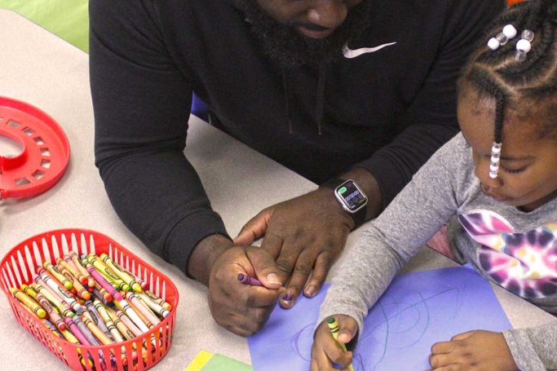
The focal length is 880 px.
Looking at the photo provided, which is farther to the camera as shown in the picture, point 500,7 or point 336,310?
point 500,7

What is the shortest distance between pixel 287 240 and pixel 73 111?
461mm

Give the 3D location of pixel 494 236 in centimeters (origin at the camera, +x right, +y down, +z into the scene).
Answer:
(26, 6, 104)

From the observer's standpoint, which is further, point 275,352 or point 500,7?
point 500,7

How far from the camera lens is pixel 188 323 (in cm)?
102

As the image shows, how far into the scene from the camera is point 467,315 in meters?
1.00

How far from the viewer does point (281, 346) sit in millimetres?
985

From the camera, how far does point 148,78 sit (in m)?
1.18

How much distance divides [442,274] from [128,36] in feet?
1.67

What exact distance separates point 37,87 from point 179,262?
19.6 inches

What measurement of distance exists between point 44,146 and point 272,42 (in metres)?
0.40

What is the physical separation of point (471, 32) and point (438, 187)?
0.26 metres

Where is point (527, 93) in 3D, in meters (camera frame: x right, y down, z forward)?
(0.25, -0.09, 0.88)

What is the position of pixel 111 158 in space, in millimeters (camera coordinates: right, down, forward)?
(-222, -36, 1183)

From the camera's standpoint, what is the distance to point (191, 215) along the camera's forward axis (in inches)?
43.3

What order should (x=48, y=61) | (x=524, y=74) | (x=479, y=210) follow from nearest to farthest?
(x=524, y=74) → (x=479, y=210) → (x=48, y=61)

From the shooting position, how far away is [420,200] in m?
1.06

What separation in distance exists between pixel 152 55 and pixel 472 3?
437 mm

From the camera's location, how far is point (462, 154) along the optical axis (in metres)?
1.04

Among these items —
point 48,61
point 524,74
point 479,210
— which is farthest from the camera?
point 48,61

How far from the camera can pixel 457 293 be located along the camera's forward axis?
1.03 metres

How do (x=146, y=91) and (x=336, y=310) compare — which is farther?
(x=146, y=91)

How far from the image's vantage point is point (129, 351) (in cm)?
94
